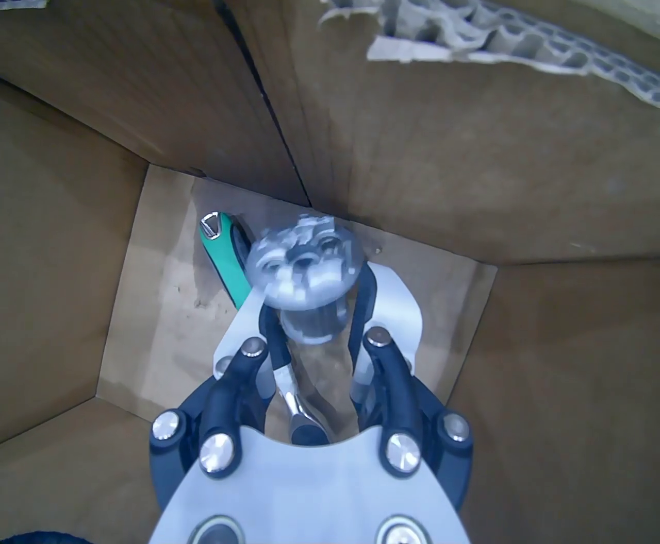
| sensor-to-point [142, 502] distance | 14.9cm |
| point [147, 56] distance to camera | 6.6cm |
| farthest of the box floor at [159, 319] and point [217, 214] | The box floor at [159, 319] |
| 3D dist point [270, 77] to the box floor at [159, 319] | 21.2cm |
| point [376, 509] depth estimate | 4.9cm |
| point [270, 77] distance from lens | 6.2cm |
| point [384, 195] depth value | 11.6cm |
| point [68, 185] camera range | 14.6cm |
